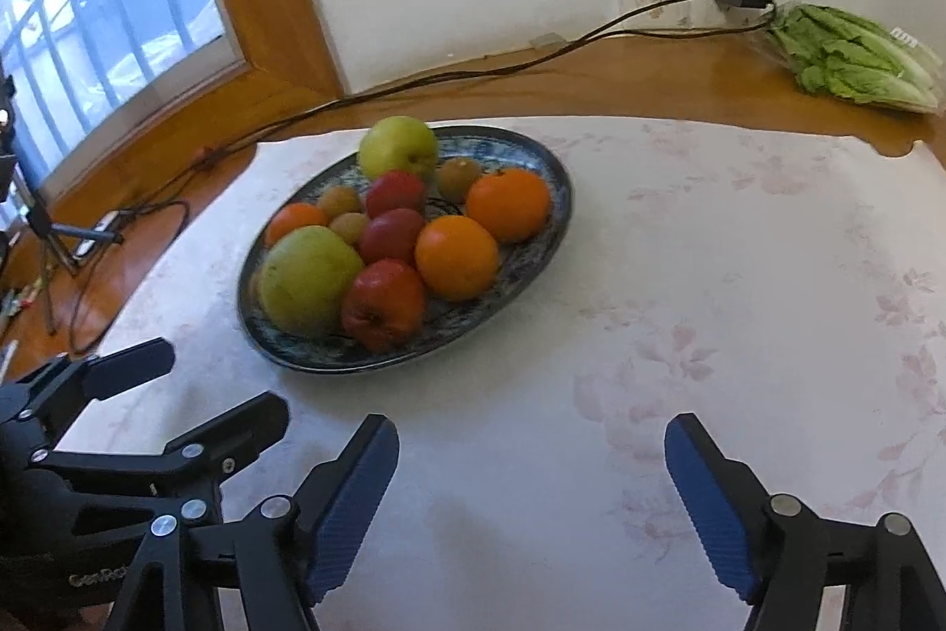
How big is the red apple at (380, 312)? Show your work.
Actual span ≈ 3.2 cm
Edge pixels: (358, 340), (415, 270)
Span in pixels = √((415 − 358)² + (340 − 270)²) = 90 px
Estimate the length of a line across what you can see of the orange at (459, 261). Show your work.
Actual span ≈ 3.4 cm
Edge pixels: (435, 219), (478, 295)
Span in pixels = √((478 − 435)² + (295 − 219)²) = 87 px
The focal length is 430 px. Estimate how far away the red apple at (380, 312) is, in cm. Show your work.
Depth = focal length × actual span ÷ span in pixels = 430 × 3.2 ÷ 90 = 15.3 cm
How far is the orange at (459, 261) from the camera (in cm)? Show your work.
Depth = focal length × actual span ÷ span in pixels = 430 × 3.4 ÷ 87 = 16.8 cm
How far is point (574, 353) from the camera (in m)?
0.157
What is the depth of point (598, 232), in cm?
19.8
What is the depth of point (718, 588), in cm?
9.7
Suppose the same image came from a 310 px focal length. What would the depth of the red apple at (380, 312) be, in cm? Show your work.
Depth = focal length × actual span ÷ span in pixels = 310 × 3.2 ÷ 90 = 11.0 cm
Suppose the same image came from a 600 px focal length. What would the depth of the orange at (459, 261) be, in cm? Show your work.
Depth = focal length × actual span ÷ span in pixels = 600 × 3.4 ÷ 87 = 23.4 cm
